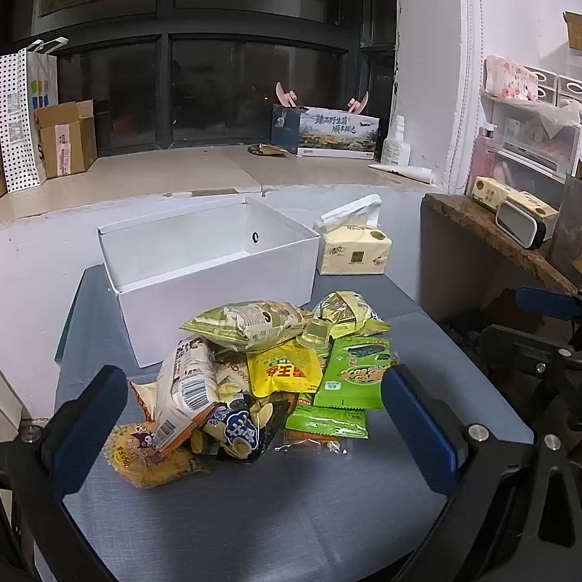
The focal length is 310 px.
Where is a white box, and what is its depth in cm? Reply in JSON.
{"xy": [180, 264], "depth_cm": 55.5}
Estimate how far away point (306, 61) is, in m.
0.952
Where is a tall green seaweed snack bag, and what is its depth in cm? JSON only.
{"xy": [358, 363], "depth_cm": 31.9}
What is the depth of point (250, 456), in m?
0.253
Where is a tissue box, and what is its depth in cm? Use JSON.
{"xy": [347, 250], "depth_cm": 53.3}
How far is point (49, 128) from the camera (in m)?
0.629
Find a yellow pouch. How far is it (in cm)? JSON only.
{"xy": [286, 368], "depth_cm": 31.6}
